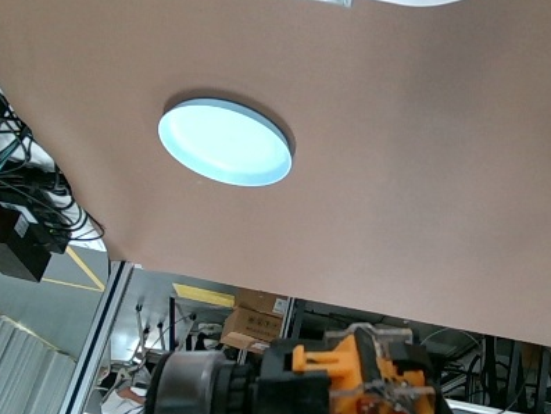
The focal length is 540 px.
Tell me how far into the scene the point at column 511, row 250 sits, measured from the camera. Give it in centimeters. Maybe 85.0 centimeters.
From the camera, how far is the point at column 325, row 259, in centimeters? Approximately 104.5 centimeters.
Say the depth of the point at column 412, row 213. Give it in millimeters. 819 millimeters or so.
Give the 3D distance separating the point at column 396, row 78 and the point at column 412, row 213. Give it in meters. Around 0.296 meters.
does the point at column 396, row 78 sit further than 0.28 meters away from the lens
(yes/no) Yes
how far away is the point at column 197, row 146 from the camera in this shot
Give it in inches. 31.0 inches, roughly.
